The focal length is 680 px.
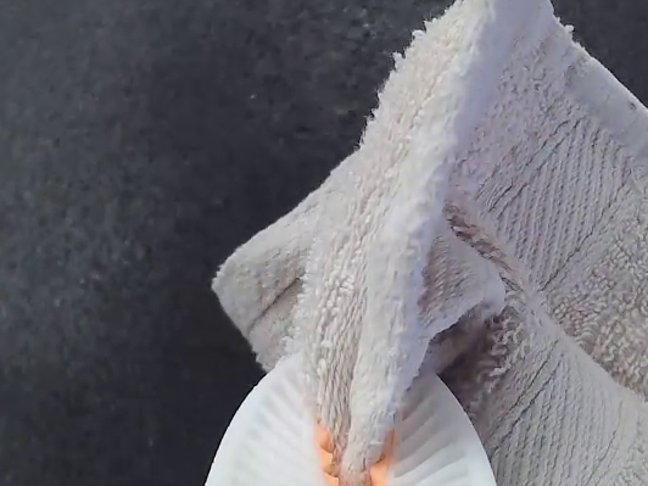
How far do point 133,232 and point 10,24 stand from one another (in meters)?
0.201

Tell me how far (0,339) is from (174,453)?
110 mm

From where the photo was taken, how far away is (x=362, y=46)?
21.4 cm

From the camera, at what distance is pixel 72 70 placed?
0.934ft

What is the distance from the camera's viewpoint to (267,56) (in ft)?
0.757

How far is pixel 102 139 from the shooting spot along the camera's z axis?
25.7 centimetres

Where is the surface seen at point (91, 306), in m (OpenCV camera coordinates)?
(-0.085, 0.023, 0.232)

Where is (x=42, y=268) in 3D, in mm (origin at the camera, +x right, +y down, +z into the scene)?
(-115, 10, 252)

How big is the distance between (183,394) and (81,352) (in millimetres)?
52

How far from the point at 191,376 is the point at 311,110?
9.3 cm

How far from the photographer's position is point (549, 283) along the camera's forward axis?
0.157 m

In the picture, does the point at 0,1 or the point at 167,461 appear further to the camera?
the point at 0,1

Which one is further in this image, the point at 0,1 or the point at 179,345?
the point at 0,1

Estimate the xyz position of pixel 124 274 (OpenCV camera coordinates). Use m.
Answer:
(-0.071, 0.011, 0.229)

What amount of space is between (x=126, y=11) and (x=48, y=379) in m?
0.167

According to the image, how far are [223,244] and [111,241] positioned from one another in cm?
5.2

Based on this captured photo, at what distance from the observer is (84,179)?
0.254 m

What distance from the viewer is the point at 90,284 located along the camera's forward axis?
0.235m

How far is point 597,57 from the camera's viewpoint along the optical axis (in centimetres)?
17.7

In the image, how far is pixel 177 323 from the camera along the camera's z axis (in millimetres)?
212
